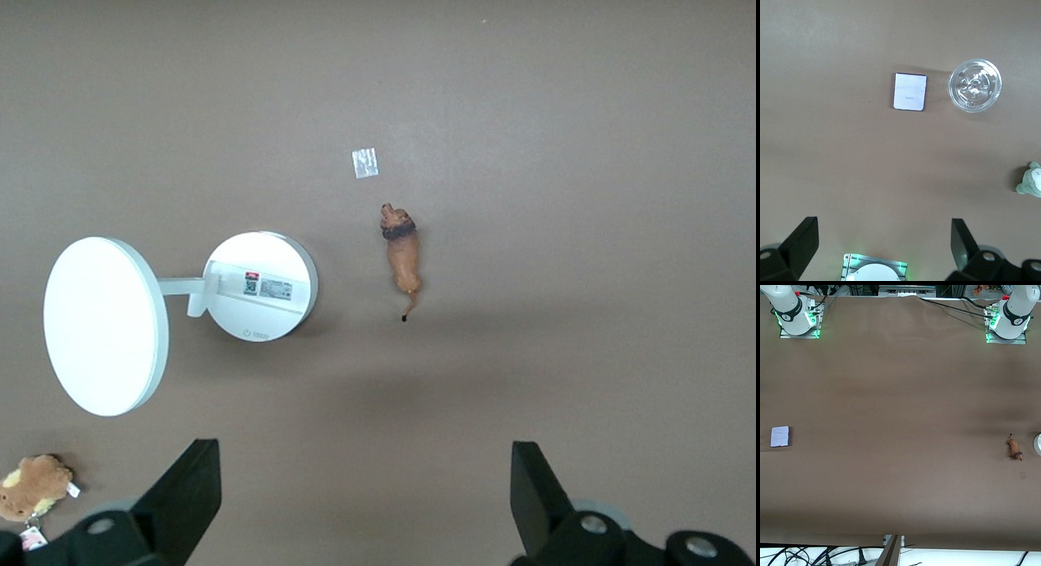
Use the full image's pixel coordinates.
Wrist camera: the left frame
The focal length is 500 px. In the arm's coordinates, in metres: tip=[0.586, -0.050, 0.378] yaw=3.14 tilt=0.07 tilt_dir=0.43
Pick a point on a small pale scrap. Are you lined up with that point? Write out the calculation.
Small pale scrap: pixel (365, 163)
Where the gripper would land: (409, 284)
Gap right in the picture ≈ -0.046 m
Gap up in the picture ≈ 0.129 m
Picture right, in the arm's axes = (cos(yaw), sin(yaw)) = (cos(3.14), sin(3.14)) = (-1.000, 0.002)
Picture up, in the arm's axes = (-sin(yaw), cos(yaw)) = (-0.002, -1.000)
Move = gap right × picture right + gap up × picture up = -0.046 × (-1.000, 0.002) + 0.129 × (-0.002, -1.000) = (0.046, -0.129) m
Goal = tip + move = (0.586, -0.050) + (0.046, -0.129) = (0.632, -0.179) m
Length of the move = √(0.046² + (-0.129)²) = 0.137 m
Lined up (within 0.02 m)? 0.137 ≥ 0.02, so no
